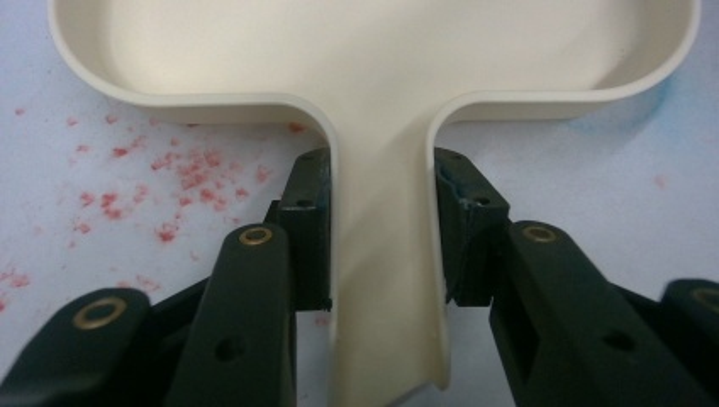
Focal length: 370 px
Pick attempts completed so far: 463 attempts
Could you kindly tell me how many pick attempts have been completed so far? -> 463 attempts
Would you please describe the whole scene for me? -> Two dark gripper jaws are closed around the narrow part of a cream-coloured object that looks like a dustpan, with its wider part at the top of the view. Behind it is a pale surface with some coloured marks.
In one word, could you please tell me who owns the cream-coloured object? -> Unknown
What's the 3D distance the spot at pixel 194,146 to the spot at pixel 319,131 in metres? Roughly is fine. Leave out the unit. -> 0.05
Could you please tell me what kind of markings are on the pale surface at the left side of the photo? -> There are scattered, irregular red specks and smudges on it.
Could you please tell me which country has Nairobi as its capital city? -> Kenya
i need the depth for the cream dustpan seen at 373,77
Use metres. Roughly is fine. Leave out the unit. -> 0.11
